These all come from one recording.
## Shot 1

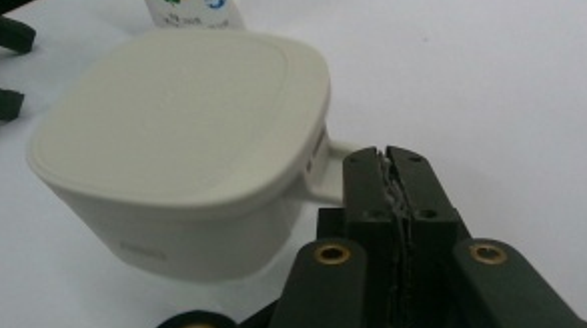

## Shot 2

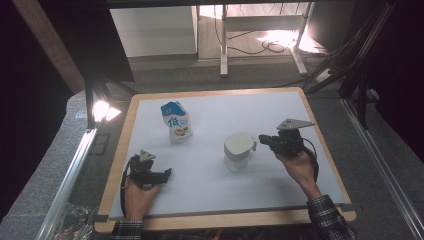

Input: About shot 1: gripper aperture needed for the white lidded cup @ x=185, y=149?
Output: approx. 92mm
